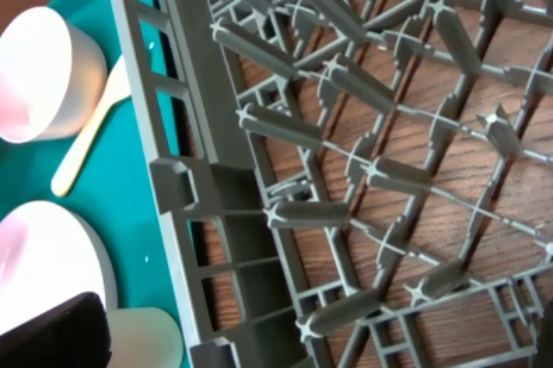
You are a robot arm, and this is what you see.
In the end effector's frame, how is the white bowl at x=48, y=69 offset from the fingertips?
left by 247 mm / down by 29 mm / forward by 323 mm

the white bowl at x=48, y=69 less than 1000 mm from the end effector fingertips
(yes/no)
yes

